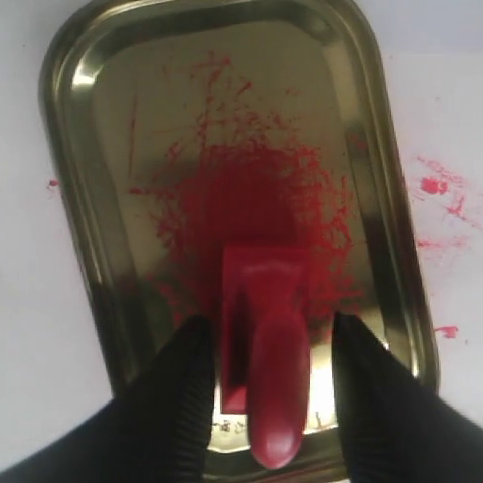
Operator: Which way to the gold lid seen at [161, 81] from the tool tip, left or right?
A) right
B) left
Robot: B
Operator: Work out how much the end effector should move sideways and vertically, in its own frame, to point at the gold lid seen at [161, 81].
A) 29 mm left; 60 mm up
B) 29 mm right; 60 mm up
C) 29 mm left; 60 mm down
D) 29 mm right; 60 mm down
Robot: A
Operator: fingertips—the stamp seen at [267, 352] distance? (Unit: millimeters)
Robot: 22 mm
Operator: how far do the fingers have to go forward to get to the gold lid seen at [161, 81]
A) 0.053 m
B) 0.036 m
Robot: B
